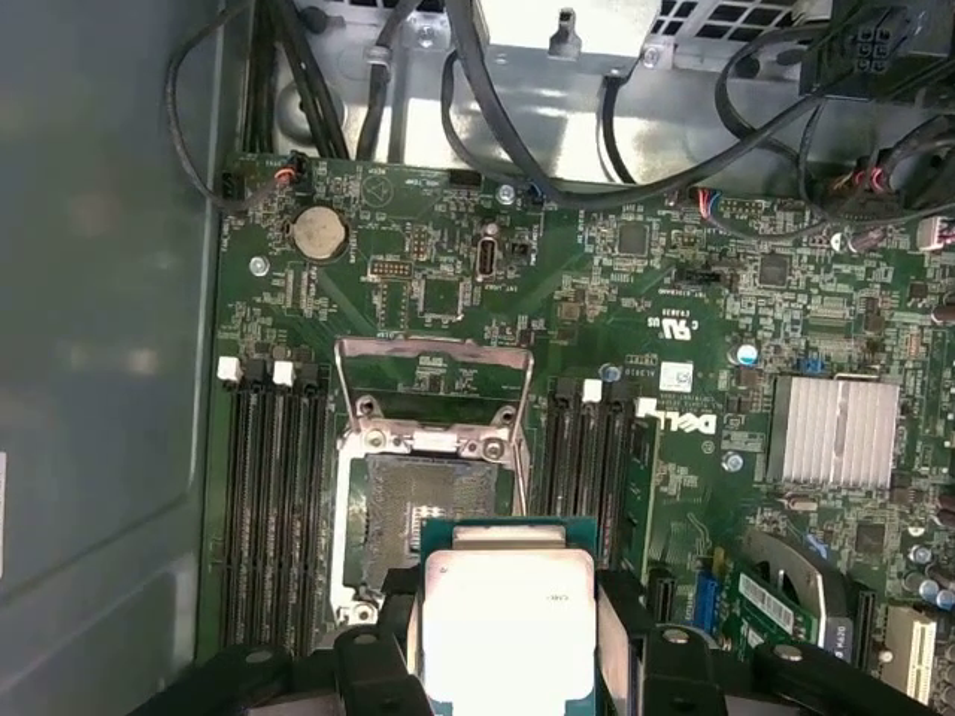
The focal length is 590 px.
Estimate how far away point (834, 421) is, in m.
0.232
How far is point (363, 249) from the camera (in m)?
0.236
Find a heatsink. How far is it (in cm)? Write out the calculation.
Position in the image: (833, 425)
Opposite edges: (773, 426), (893, 438)
Span in pixels = sqrt((893 - 773)**2 + (438 - 426)**2) = 121 px
True span ~ 4.7 cm
Depth = focal length * true span / span in pixels = 590 * 4.7 / 121 = 22.9 cm
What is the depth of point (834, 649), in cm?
17.3
